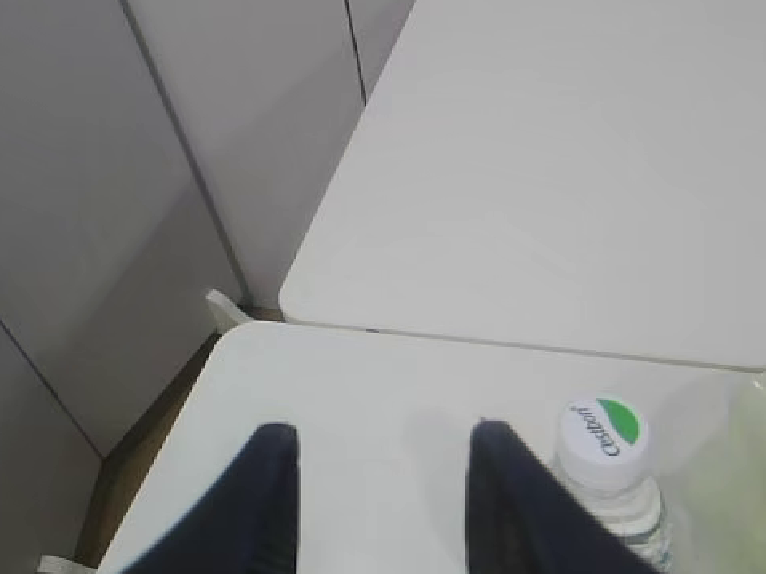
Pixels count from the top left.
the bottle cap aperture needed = 3.0 centimeters
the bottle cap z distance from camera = 27.5 centimeters
